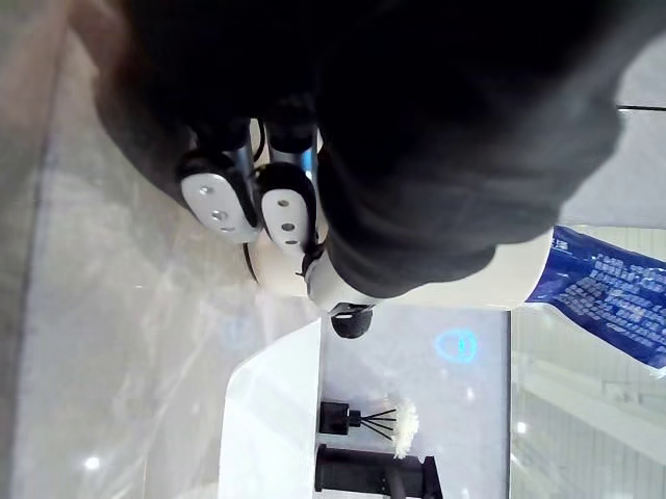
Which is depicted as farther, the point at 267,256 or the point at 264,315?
the point at 264,315

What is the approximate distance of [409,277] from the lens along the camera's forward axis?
82 millimetres

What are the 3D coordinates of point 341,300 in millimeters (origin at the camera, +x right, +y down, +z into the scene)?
(0, 14, 115)

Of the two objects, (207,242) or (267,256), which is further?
(267,256)

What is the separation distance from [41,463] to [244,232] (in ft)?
0.26

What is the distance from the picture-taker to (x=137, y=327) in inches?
3.49

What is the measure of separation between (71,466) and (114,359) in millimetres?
24

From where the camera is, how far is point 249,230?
4.73 inches

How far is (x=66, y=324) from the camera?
0.07 metres

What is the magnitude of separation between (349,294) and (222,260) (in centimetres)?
6.0

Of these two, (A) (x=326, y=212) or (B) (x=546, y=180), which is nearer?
(B) (x=546, y=180)

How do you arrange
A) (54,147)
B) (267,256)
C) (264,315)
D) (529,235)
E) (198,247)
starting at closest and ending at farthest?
1. (54,147)
2. (529,235)
3. (198,247)
4. (267,256)
5. (264,315)

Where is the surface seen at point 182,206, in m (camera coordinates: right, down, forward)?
(-0.051, -0.018, 0.103)

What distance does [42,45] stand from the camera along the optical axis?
4.1 cm

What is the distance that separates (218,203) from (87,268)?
41 mm

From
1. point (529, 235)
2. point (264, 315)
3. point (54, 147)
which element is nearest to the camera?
point (54, 147)

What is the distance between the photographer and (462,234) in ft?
0.23

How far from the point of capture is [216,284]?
5.19 inches

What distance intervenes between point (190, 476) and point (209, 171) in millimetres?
120

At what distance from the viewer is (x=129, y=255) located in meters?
0.08

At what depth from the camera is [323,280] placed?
0.373 feet

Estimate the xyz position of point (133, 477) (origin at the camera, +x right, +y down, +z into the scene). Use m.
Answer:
(-0.061, 0.063, 0.094)
